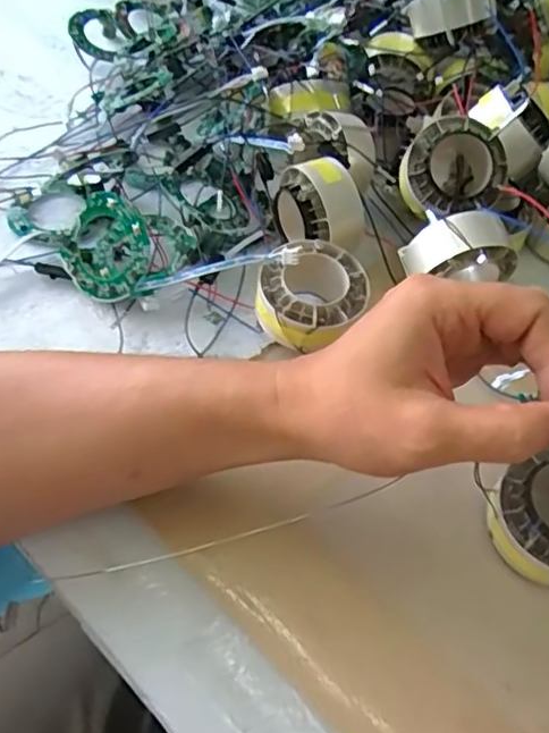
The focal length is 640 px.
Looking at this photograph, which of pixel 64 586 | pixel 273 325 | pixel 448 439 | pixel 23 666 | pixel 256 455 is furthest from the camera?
pixel 23 666

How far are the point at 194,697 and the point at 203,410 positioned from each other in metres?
0.131

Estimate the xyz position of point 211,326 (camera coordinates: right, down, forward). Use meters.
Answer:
(-0.039, -0.026, 0.408)

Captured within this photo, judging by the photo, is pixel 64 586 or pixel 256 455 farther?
pixel 64 586

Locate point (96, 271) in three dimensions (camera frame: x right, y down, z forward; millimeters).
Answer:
(-115, -62, 425)

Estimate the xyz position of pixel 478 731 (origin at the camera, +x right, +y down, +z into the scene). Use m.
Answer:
(0.092, 0.164, 0.287)

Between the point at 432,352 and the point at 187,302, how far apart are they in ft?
0.704

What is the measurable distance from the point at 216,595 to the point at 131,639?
0.142 feet

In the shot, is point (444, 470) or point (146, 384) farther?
point (444, 470)

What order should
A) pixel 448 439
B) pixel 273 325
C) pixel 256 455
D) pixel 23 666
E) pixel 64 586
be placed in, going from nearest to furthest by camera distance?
pixel 448 439 < pixel 256 455 < pixel 64 586 < pixel 273 325 < pixel 23 666

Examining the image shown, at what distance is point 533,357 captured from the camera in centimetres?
24.8

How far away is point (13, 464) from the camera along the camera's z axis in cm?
28.8

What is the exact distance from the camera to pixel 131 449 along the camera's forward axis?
11.31 inches

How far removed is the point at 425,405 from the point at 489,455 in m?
0.029

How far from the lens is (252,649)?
30.8 centimetres

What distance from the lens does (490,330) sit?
246mm

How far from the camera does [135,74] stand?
536mm

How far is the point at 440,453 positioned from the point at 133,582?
0.176 m

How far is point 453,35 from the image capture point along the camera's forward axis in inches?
18.88

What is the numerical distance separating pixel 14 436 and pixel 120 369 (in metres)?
0.053

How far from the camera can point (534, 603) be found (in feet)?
1.042

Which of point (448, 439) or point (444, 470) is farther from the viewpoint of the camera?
point (444, 470)

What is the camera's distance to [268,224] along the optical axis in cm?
45.9
